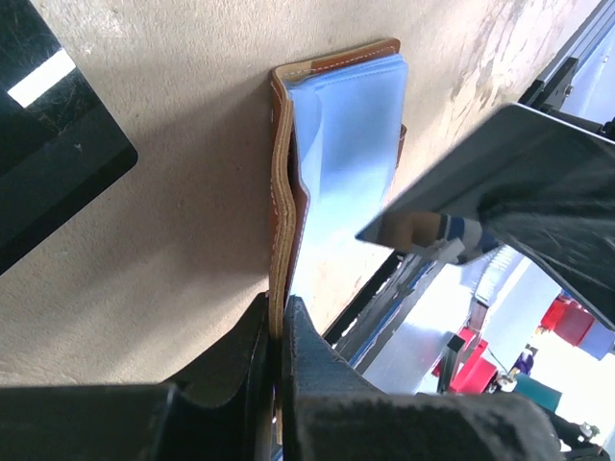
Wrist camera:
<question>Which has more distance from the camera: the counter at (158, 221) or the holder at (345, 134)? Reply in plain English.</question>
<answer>The holder is farther.</answer>
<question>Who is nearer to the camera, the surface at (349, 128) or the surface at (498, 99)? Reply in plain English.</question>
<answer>Going with the surface at (349, 128).</answer>
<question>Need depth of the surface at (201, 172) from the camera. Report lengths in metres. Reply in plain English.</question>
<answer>Estimated at 0.143 m.</answer>
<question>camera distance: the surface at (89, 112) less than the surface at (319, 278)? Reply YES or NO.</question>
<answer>YES</answer>
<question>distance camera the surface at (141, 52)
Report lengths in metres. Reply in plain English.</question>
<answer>It's about 0.108 m away.</answer>
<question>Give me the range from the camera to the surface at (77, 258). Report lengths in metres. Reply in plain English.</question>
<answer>Somewhere near 0.122 m.</answer>
